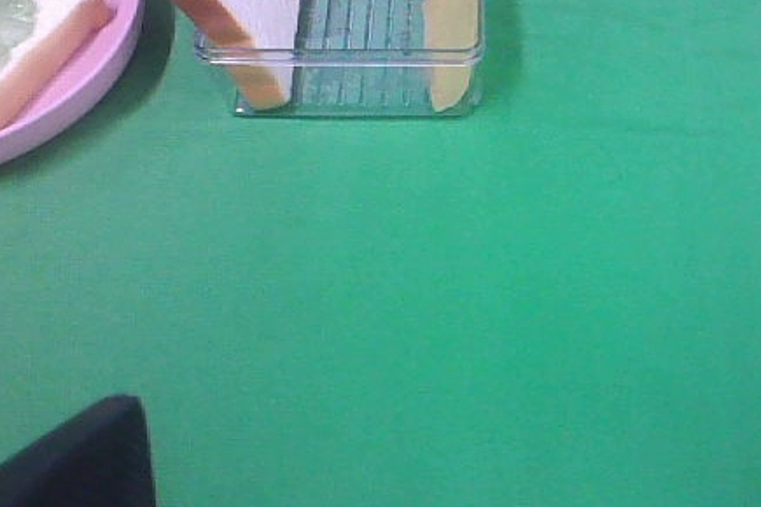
side-to-side offset of the plate at pixel <86, 53> from fingertips
A rough figure will do.
left: 186 mm
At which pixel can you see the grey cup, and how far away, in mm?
I'd need a view that shows the grey cup, and this one doesn't.
